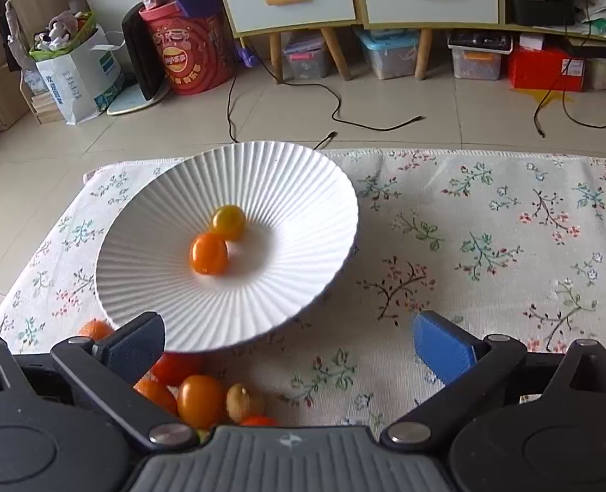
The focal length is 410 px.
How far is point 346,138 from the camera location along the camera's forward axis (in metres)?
0.95

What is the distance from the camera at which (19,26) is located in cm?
111.9

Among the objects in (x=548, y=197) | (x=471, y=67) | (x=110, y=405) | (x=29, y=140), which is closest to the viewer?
(x=110, y=405)

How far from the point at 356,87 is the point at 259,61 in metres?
0.31

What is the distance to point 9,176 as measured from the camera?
4.123 feet

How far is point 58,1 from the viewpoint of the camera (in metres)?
1.24

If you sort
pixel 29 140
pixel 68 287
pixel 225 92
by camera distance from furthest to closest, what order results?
pixel 29 140 → pixel 225 92 → pixel 68 287

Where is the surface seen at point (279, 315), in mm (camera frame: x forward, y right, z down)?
(234, -14, 41)

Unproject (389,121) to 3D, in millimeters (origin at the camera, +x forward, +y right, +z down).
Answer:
(964, 218, -308)

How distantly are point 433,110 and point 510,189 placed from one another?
0.73 m

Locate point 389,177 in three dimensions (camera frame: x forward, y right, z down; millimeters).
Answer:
(342, 75, -59)

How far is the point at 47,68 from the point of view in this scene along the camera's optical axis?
1187 millimetres

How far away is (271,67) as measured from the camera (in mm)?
1181

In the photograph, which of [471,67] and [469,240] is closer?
[469,240]

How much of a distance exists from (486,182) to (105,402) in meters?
0.33

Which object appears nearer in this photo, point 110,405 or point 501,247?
point 110,405

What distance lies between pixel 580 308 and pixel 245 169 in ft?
0.96

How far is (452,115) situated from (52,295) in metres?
0.94

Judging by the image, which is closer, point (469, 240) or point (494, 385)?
point (494, 385)

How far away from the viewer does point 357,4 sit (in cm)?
91.1

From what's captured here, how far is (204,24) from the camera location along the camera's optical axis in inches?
44.62

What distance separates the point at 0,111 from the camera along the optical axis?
1.56m

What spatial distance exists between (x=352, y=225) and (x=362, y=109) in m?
0.83
